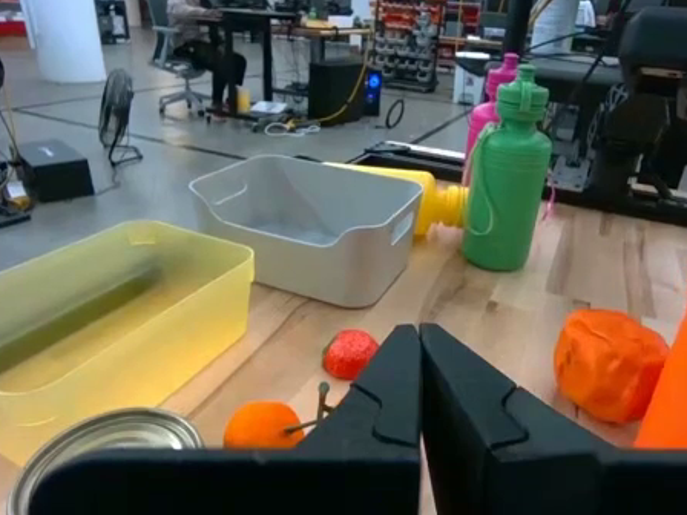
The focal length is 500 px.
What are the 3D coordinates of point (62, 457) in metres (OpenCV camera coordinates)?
(-0.129, 0.092, 0.235)

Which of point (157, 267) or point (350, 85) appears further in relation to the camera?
point (350, 85)

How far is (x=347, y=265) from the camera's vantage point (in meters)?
0.406

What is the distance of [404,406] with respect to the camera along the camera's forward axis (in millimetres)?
68

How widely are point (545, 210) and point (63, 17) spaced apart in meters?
5.516

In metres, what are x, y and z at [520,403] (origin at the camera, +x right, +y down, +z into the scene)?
(0.025, 0.020, 0.068)

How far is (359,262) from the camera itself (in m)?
0.404

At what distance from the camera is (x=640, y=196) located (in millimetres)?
673

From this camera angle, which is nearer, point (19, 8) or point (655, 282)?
point (655, 282)

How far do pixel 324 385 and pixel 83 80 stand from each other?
5838 millimetres

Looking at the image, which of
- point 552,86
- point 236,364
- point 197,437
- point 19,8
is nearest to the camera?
point 197,437

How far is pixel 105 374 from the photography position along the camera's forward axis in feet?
0.896

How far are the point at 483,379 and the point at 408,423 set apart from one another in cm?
1.9

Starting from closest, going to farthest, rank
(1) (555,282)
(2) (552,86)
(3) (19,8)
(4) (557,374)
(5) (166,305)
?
1. (4) (557,374)
2. (5) (166,305)
3. (1) (555,282)
4. (2) (552,86)
5. (3) (19,8)

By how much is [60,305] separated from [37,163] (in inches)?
118.19

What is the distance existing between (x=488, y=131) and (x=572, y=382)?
251mm

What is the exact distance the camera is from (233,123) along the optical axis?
473.8 cm

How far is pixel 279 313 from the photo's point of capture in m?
0.423

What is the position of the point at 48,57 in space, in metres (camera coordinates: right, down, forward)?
(-2.868, -1.951, 4.976)

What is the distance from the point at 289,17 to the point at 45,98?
2796 mm

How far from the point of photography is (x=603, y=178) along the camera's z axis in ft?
2.179

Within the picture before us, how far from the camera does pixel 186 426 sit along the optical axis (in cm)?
24.9

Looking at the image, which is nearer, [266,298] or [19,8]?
[266,298]
